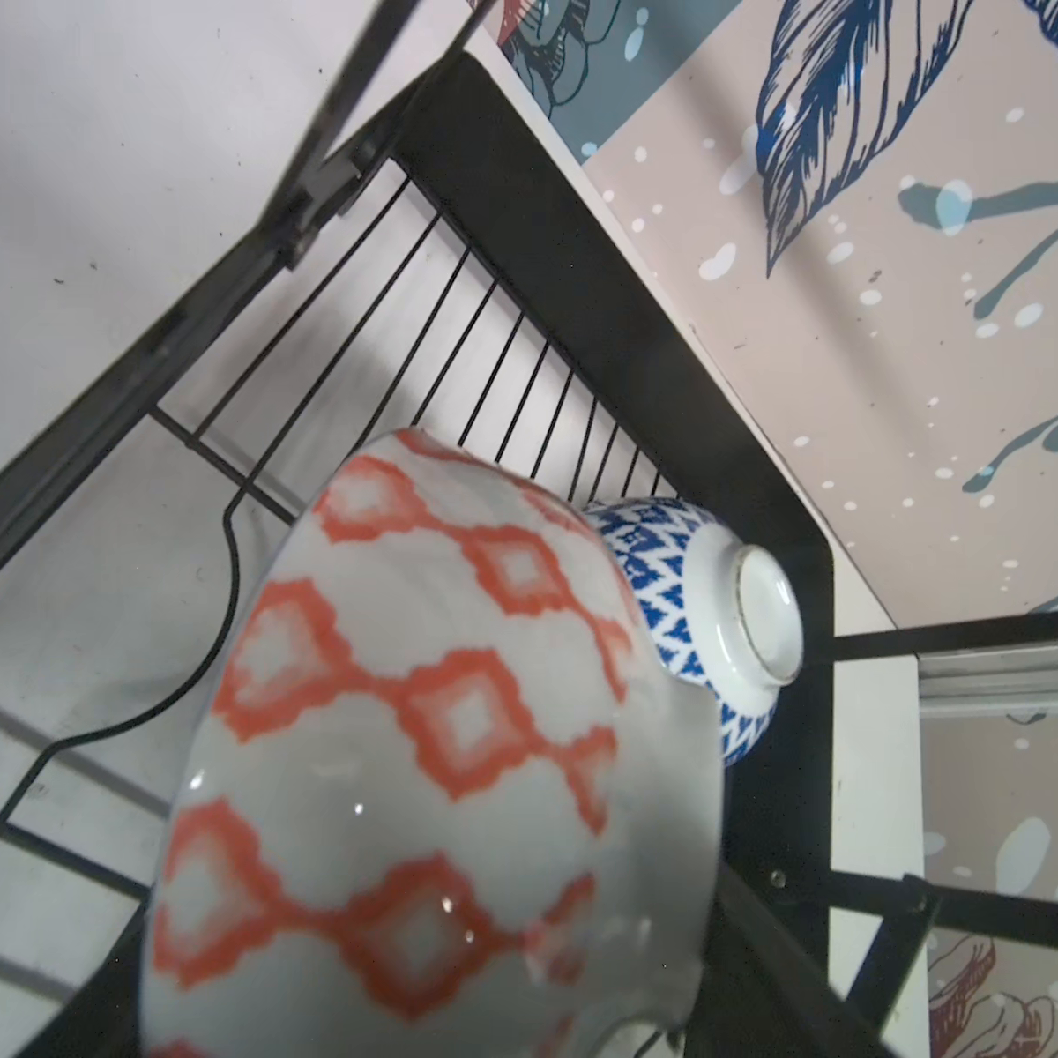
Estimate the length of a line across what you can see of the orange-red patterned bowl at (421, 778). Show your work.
Actual size ≈ 6.7 cm
Edge pixels: (202, 712), (717, 874)
Apparent size = √((717 - 202)² + (874 - 712)²) = 540 px
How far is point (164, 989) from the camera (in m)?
0.058
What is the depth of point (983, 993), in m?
0.446
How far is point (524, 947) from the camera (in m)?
0.064
